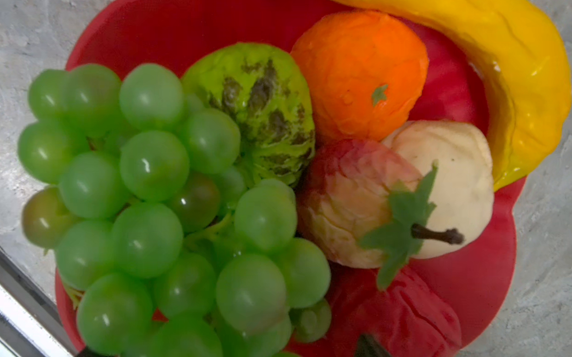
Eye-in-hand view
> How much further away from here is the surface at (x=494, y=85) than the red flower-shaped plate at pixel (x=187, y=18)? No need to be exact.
Close to 5 centimeters.
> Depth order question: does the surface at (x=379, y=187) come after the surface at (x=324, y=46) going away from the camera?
no
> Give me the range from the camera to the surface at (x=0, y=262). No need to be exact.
Somewhere near 14 centimeters.
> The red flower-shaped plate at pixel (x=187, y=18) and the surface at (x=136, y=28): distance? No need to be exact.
I'd say 2 centimeters.
